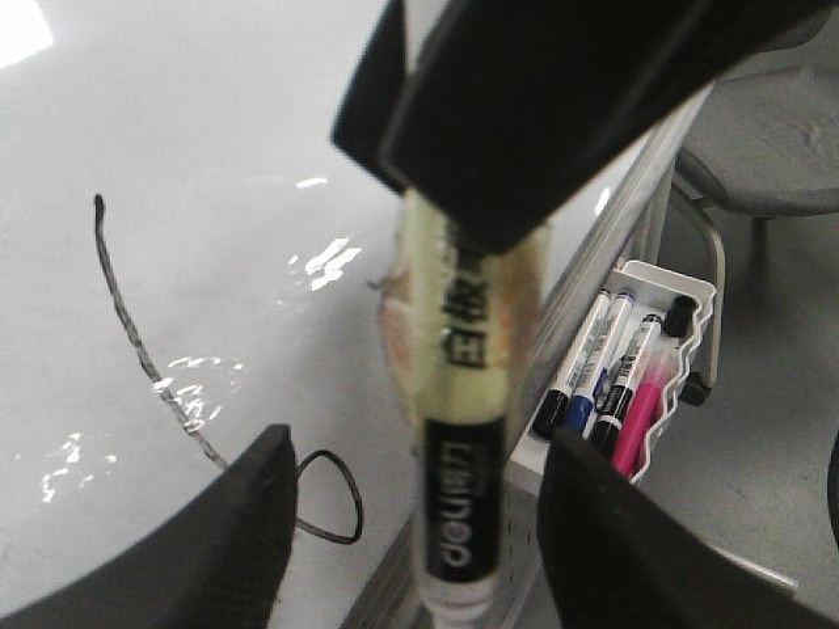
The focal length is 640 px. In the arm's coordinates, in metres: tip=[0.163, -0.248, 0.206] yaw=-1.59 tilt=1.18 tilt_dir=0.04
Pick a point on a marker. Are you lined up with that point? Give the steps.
Marker: pixel (463, 433)
Where the gripper would land if it went straight down: (418, 471)
Offset right in the image ≈ 0.010 m
Offset up in the image ≈ -0.008 m (as if seen from straight overhead; perspective puts the point's pixel above the landing spot)
Image right, in the arm's axes = (cos(yaw), sin(yaw)) = (cos(-1.59), sin(-1.59)) = (-0.019, -1.000)
Image up, in the arm's axes = (-sin(yaw), cos(yaw)) = (1.000, -0.019)
Move = offset right × image right + offset up × image up = 0.010 × (-0.019, -1.000) + (-0.008) × (1.000, -0.019) = (-0.008, -0.010) m
New position = tip + move = (0.163, -0.248) + (-0.008, -0.010) = (0.155, -0.258) m
Length of the move = √((-0.008)² + (-0.010)²) = 0.013 m
Lined up (within 0.02 m)? 0.013 < 0.02, so yes
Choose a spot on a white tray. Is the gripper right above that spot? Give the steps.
White tray: pixel (682, 296)
Where the gripper would land if it went straight down: (418, 471)
Offset right in the image ≈ 0.178 m
Offset up in the image ≈ 0.307 m
Image right, in the arm's axes = (cos(yaw), sin(yaw)) = (cos(-1.59), sin(-1.59)) = (-0.019, -1.000)
Image up, in the arm's axes = (-sin(yaw), cos(yaw)) = (1.000, -0.019)
Move = offset right × image right + offset up × image up = 0.178 × (-0.019, -1.000) + 0.307 × (1.000, -0.019) = (0.304, -0.184) m
New position = tip + move = (0.163, -0.248) + (0.304, -0.184) = (0.467, -0.432) m
Length of the move = √(0.304² + (-0.184)²) = 0.355 m
Lined up (within 0.02 m)? 0.355 ≥ 0.02, so no
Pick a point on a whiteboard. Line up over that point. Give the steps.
Whiteboard: pixel (209, 171)
Where the gripper would land if it went straight down: (418, 471)
Offset right in the image ≈ -0.065 m
Offset up in the image ≈ 0.109 m
Image right, in the arm's axes = (cos(yaw), sin(yaw)) = (cos(-1.59), sin(-1.59)) = (-0.019, -1.000)
Image up, in the arm's axes = (-sin(yaw), cos(yaw)) = (1.000, -0.019)
Move = offset right × image right + offset up × image up = -0.065 × (-0.019, -1.000) + 0.109 × (1.000, -0.019) = (0.110, 0.063) m
New position = tip + move = (0.163, -0.248) + (0.110, 0.063) = (0.273, -0.185) m
Length of the move = √(0.110² + 0.063²) = 0.127 m
Lined up before the move (within 0.02 m)? 0.127 ≥ 0.02, so no
